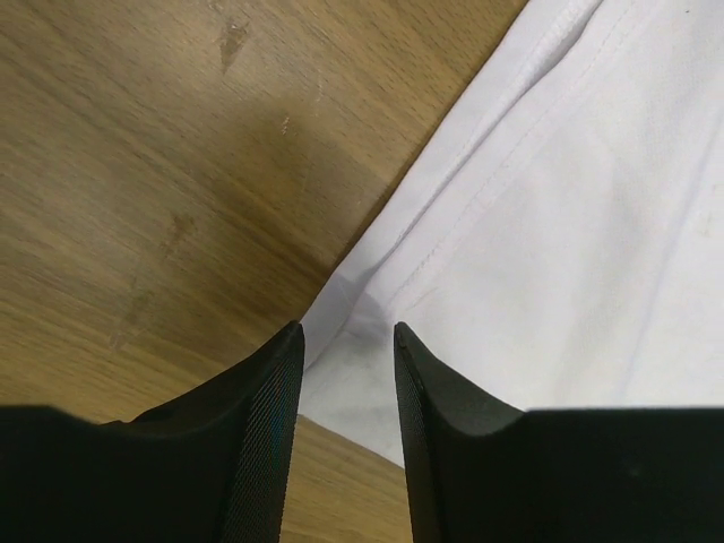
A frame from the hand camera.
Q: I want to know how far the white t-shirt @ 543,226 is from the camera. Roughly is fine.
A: Estimated at 17 centimeters.
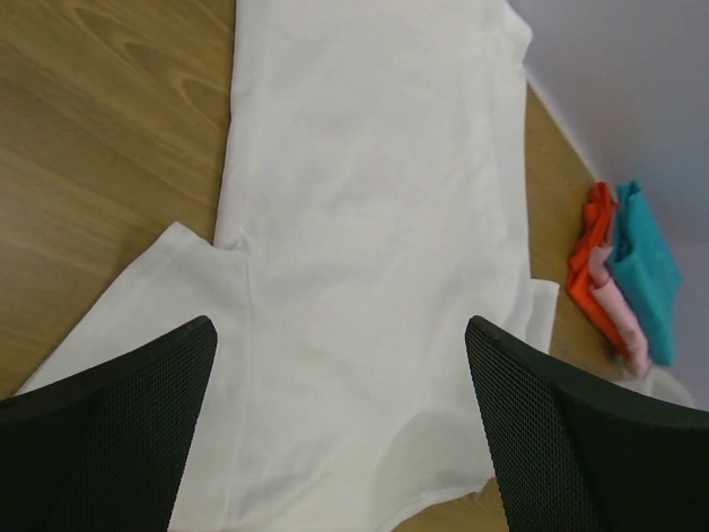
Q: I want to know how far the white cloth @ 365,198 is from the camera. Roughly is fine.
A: Estimated at 38 centimeters.
